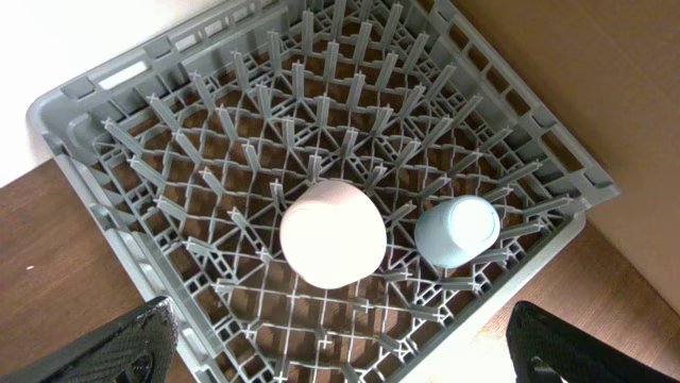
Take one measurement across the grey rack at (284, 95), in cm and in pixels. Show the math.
Actual size ≈ 48.9 cm
Edges: (141, 293), (501, 59)
Apparent size = √((501 − 141)² + (293 − 59)²) = 429 px
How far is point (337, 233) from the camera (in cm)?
35.8
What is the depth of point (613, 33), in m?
0.330
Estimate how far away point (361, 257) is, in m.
0.362
